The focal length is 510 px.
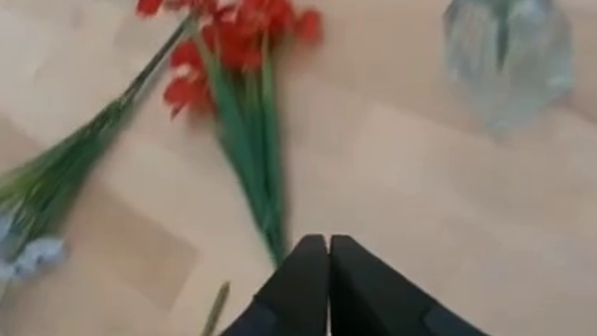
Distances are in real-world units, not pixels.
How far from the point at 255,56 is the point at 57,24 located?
0.788 feet

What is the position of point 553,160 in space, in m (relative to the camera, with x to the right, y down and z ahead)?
(0.137, -0.004, 0.278)

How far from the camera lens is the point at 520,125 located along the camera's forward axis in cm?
28.9

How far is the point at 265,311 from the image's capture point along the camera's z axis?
7.0 cm

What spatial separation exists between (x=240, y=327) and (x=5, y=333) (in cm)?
40.9

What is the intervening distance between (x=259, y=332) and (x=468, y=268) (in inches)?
9.37

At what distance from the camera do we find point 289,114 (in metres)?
0.348

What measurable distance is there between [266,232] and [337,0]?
0.169m

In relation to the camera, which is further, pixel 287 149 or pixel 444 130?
pixel 287 149

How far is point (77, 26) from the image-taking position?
0.457m

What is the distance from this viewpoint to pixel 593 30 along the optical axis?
0.943ft

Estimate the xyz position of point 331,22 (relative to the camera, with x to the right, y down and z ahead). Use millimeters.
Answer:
(23, -101, 356)

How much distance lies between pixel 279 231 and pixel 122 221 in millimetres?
133

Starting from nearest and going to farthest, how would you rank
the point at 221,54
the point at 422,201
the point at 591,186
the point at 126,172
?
the point at 591,186 → the point at 422,201 → the point at 221,54 → the point at 126,172

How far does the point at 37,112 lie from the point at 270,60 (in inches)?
9.21

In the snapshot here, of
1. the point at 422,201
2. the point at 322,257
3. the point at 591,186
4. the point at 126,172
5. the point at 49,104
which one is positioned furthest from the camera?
the point at 49,104

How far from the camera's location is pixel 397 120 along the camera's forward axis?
0.317m

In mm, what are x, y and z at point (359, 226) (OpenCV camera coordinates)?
(37, 35, 308)

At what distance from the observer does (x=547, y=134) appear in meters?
0.282

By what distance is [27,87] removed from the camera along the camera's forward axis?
0.461 metres

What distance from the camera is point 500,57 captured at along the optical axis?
0.236 m

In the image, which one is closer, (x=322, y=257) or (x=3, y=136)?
(x=322, y=257)
